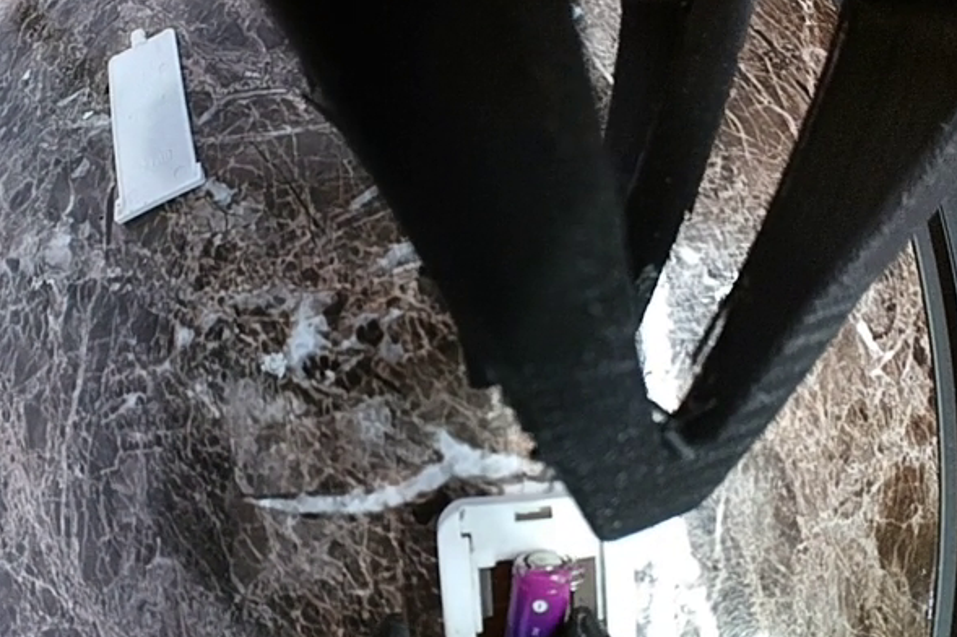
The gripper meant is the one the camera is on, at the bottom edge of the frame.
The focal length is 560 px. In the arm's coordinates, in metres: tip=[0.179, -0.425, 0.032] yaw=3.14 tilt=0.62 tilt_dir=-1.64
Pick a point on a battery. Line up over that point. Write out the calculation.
Battery: pixel (543, 572)
Going straight down, the gripper lands at: (490, 634)
Gap right in the image ≈ 0.009 m
Gap up in the image ≈ 0.014 m
Image right, in the arm's axes = (cos(yaw), sin(yaw)) = (cos(3.14), sin(3.14)) = (-1.000, 0.002)
Image up, in the arm's axes = (-sin(yaw), cos(yaw)) = (-0.002, -1.000)
Move = gap right × image right + gap up × image up = 0.009 × (-1.000, 0.002) + 0.014 × (-0.002, -1.000) = (-0.009, -0.014) m
Goal = tip + move = (0.179, -0.425) + (-0.009, -0.014) = (0.170, -0.439) m
Distance to move = √((-0.009)² + (-0.014)²) = 0.017 m
Lined up to begin with (within 0.02 m)? 0.017 < 0.02, so yes
